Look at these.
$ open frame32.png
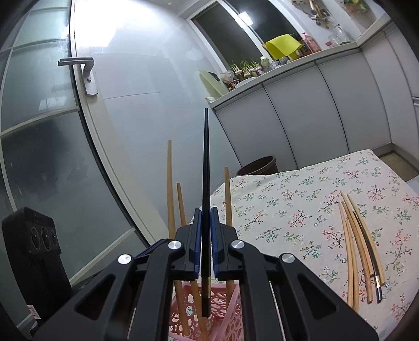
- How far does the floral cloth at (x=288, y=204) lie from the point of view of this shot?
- 0.372 m
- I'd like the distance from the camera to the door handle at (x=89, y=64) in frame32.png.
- 0.297 m
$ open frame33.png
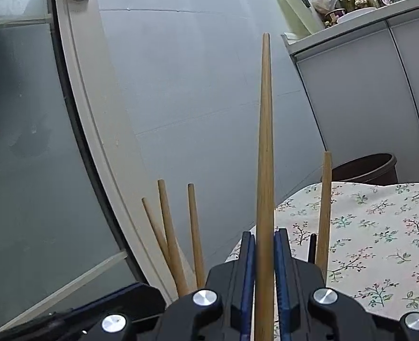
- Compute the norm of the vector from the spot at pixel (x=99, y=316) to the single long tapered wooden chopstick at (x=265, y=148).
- 0.106 m
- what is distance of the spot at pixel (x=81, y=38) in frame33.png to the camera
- 0.378 m
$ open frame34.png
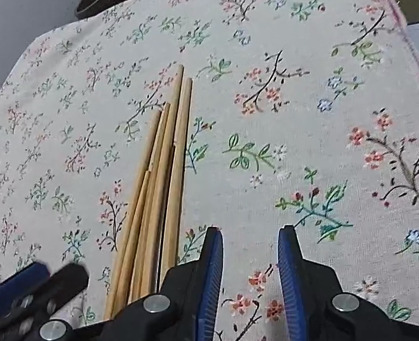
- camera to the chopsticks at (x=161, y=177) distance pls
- 0.239 m
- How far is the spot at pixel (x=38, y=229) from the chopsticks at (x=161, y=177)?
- 0.167 m
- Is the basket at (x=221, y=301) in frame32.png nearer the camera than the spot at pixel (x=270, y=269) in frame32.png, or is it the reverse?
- The spot at pixel (x=270, y=269) in frame32.png
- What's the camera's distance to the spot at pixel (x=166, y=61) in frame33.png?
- 0.651 m
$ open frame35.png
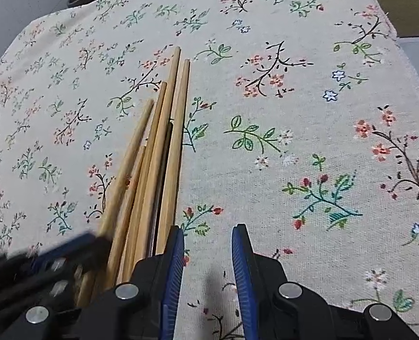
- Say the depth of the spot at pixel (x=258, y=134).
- 0.179 m
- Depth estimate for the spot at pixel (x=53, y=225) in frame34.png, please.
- 0.301 m
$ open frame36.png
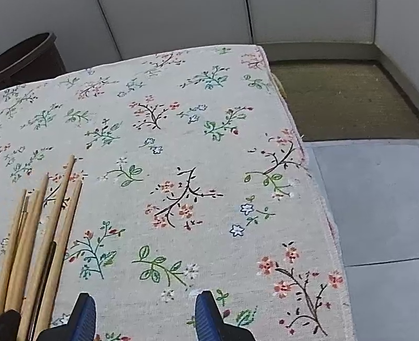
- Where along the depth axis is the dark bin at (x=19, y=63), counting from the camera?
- 0.608 m
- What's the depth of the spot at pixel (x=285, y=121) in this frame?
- 0.282 m
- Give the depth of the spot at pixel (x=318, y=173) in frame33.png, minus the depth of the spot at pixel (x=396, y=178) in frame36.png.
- 0.424 m
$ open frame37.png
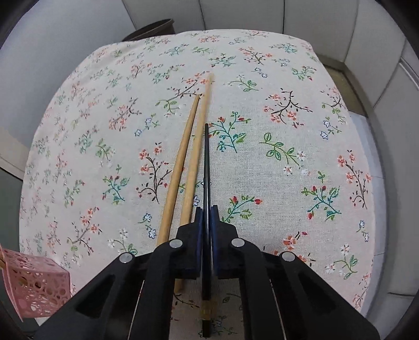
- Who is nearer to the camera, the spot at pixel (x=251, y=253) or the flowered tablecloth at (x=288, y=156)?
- The spot at pixel (x=251, y=253)
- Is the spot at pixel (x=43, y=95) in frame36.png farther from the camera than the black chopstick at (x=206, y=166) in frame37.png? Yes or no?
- Yes
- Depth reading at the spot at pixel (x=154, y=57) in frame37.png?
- 0.231 m
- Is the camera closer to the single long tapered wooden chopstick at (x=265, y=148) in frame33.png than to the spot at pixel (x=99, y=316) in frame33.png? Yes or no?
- No
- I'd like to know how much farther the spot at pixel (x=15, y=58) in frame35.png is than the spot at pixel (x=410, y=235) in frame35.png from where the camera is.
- 0.313 m
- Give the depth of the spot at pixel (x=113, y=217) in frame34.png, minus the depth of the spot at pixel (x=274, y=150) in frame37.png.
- 0.123 m
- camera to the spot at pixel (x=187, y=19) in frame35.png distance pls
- 0.274 m
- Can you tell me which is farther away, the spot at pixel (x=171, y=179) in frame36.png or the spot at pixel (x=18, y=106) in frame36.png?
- The spot at pixel (x=18, y=106) in frame36.png
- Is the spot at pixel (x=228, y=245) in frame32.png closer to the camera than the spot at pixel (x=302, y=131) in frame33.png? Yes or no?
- Yes
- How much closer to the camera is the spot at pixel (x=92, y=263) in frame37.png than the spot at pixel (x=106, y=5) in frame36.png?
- 0.673 m
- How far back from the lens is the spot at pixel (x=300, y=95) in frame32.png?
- 0.772 m
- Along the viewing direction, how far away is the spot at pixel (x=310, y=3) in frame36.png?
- 0.808 m
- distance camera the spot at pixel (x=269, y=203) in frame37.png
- 0.119 m
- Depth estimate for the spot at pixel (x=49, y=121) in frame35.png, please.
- 0.300 m
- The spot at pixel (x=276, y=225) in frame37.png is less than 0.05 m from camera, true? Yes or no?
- No
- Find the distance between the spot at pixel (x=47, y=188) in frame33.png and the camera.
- 0.340 m
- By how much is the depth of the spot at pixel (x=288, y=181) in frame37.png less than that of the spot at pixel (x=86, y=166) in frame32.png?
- 0.195 m
